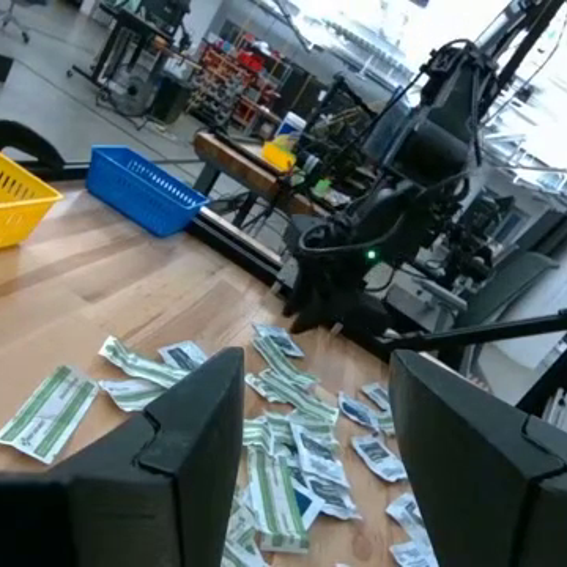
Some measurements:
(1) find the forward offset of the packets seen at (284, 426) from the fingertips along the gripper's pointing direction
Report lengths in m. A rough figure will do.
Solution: 0.28 metres
